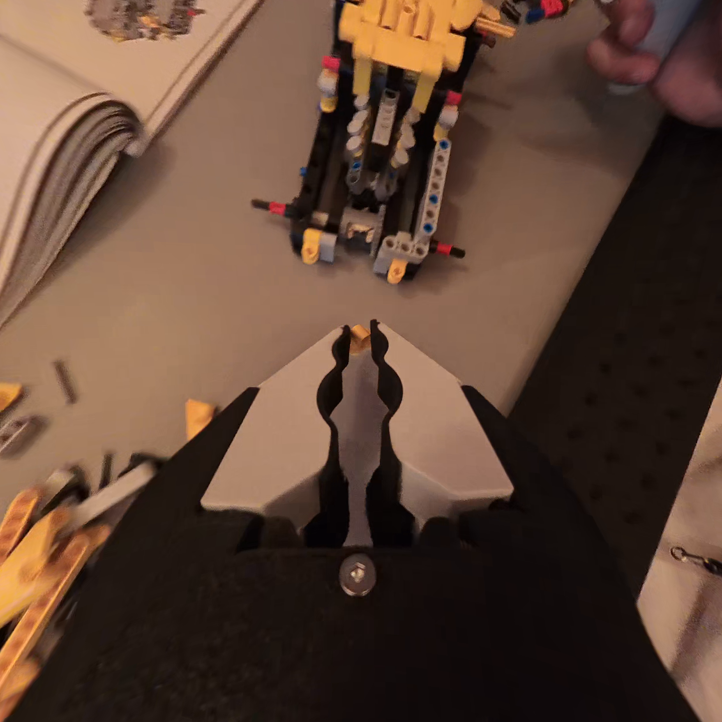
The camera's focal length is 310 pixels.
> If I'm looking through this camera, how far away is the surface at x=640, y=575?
approx. 6 inches
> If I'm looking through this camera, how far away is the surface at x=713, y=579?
approx. 7 inches
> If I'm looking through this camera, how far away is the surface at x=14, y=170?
approx. 6 inches
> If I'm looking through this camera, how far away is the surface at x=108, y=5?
approx. 8 inches
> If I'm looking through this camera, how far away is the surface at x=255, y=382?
approx. 7 inches
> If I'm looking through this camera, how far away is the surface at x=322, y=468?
approx. 3 inches
